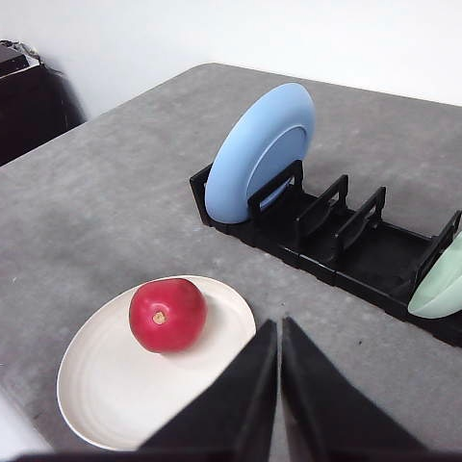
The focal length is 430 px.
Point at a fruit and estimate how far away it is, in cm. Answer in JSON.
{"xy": [167, 313], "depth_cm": 41.9}
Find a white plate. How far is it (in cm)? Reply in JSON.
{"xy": [120, 390], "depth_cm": 44.1}
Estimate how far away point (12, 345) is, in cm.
50.8
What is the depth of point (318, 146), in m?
0.75
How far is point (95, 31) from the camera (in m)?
1.40
